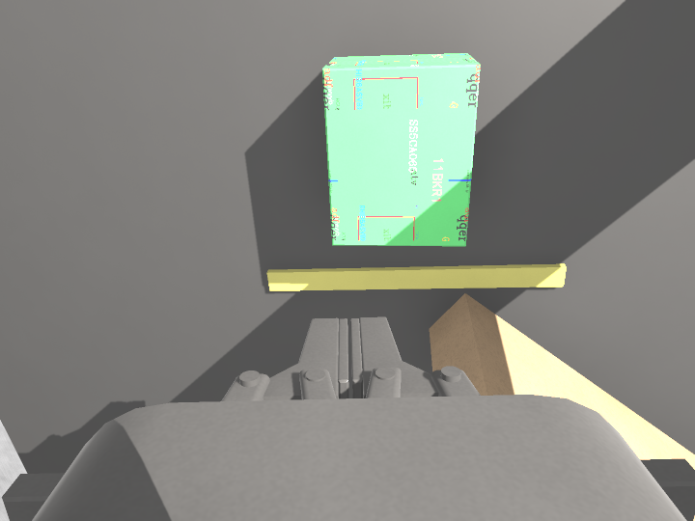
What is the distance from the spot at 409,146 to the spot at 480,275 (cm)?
11.2
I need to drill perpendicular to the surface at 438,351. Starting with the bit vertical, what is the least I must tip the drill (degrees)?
90
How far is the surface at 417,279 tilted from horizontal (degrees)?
0
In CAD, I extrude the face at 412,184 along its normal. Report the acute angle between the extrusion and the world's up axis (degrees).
0
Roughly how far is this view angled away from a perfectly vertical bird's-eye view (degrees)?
28
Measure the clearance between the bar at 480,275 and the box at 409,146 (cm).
3.7
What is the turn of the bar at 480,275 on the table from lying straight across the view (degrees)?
4
